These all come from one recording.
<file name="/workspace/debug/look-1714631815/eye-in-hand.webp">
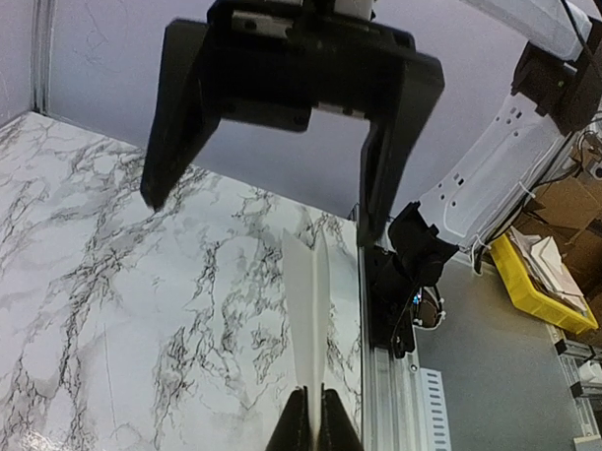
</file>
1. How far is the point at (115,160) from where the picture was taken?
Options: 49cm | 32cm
49cm
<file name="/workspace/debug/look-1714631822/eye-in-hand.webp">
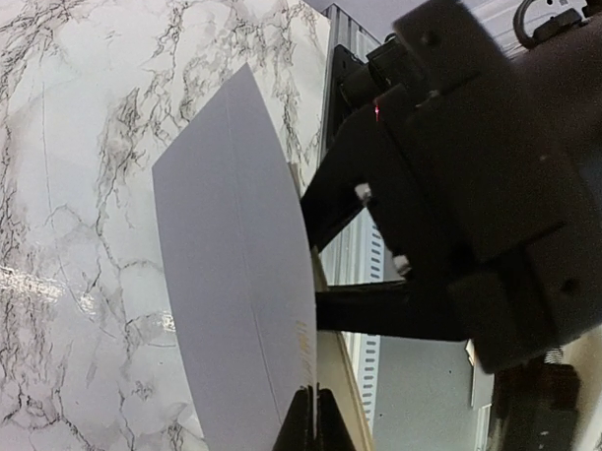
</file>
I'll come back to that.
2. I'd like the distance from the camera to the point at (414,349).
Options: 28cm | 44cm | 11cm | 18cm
44cm
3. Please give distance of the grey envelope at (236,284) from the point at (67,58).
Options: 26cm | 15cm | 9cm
26cm
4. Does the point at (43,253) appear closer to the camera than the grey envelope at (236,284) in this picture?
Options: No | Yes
No
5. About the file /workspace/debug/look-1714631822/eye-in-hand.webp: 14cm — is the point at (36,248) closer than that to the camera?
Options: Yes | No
No
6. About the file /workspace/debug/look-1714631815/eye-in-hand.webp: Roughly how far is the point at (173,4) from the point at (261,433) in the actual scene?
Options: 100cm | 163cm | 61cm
61cm
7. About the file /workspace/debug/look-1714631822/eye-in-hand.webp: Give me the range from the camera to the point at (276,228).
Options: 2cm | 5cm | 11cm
11cm
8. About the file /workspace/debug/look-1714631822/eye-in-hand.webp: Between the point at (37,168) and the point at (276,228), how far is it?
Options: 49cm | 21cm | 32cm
21cm
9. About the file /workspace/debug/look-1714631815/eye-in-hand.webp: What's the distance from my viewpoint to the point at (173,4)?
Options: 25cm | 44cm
44cm
